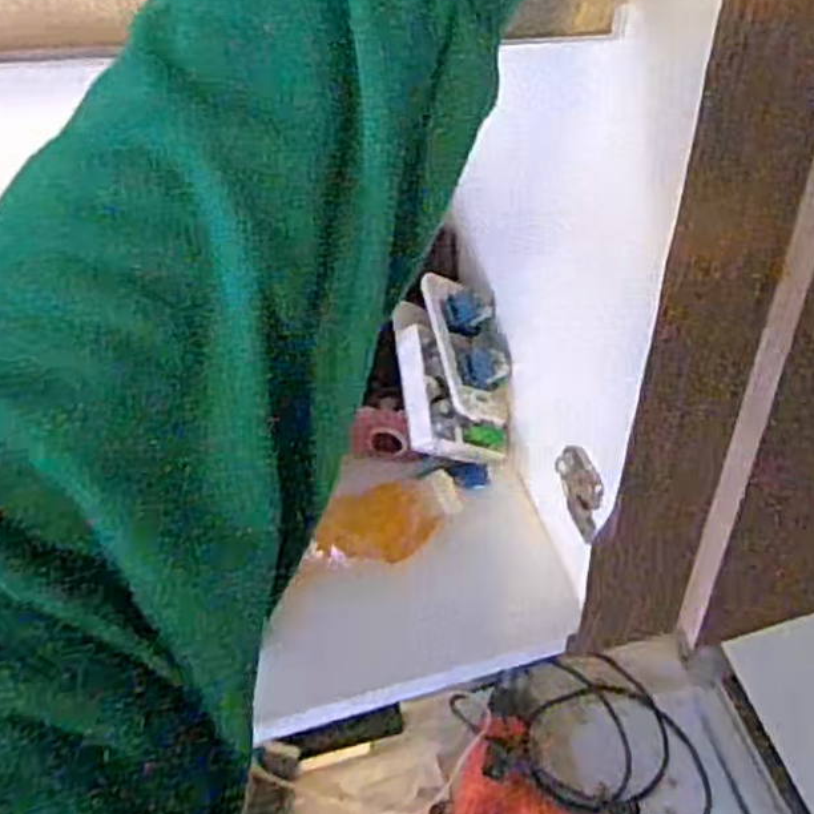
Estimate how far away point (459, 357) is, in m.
0.64
